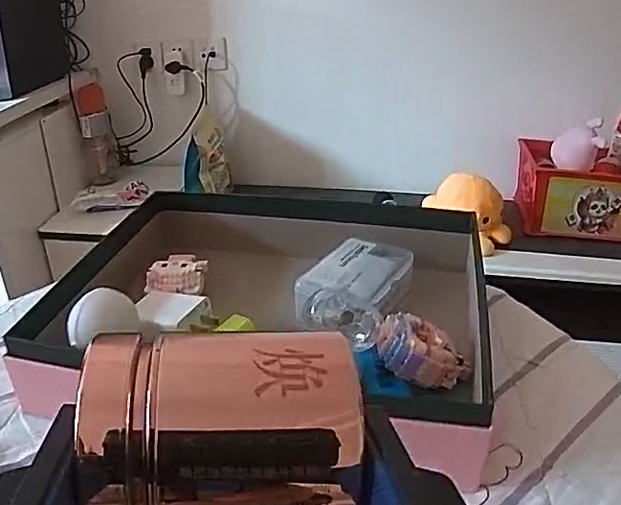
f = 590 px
In this image, the depth of point (x=335, y=350) is roughly eleven centimetres.
Point (x=373, y=151) appears at a camera distance of one hundred forty-seven centimetres.
From the camera's viewpoint, the farther of point (x=510, y=77) and point (x=235, y=437) is point (x=510, y=77).
In camera coordinates, point (x=464, y=89) has a depth of one hundred thirty-six centimetres.
In this image, the depth of point (x=552, y=1) is roughly one hundred twenty-three centimetres.
